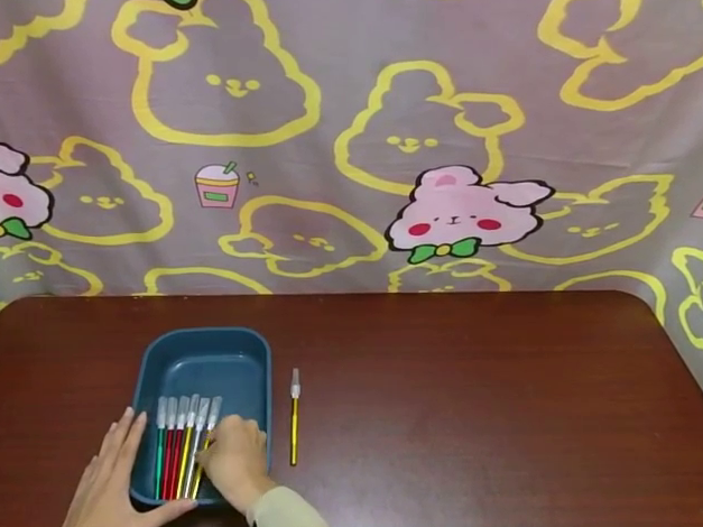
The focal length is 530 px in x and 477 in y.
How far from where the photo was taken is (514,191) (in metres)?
0.653

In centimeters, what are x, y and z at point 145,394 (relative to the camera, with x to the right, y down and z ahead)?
(-26.4, 18.6, 65.2)

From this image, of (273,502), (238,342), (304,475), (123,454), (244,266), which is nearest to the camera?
(273,502)

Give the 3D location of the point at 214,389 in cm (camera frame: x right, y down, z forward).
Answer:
(-18.2, 18.6, 68.6)

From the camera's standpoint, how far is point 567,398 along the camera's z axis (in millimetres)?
734

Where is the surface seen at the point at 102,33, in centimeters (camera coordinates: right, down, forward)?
(-23.6, -24.3, 47.9)

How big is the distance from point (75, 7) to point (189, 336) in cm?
43.1

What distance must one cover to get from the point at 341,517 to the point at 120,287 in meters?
0.487

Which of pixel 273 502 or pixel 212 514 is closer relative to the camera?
pixel 273 502

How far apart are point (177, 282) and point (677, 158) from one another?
66.4 centimetres

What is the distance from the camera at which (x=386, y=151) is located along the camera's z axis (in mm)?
610

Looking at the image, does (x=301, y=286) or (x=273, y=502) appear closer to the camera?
(x=273, y=502)

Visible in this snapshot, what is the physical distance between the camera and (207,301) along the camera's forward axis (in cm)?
82.1

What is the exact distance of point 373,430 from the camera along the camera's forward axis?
672mm

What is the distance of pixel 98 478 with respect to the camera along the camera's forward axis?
0.531 meters

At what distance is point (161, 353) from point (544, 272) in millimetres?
561

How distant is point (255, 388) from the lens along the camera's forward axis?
689 millimetres

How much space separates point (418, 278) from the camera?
80.7cm

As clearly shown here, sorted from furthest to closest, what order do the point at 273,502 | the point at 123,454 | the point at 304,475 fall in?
the point at 304,475 → the point at 123,454 → the point at 273,502

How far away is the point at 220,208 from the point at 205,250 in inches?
3.60

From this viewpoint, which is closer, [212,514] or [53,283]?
[212,514]

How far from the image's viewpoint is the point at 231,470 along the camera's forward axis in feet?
1.613

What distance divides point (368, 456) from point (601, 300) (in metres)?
0.473
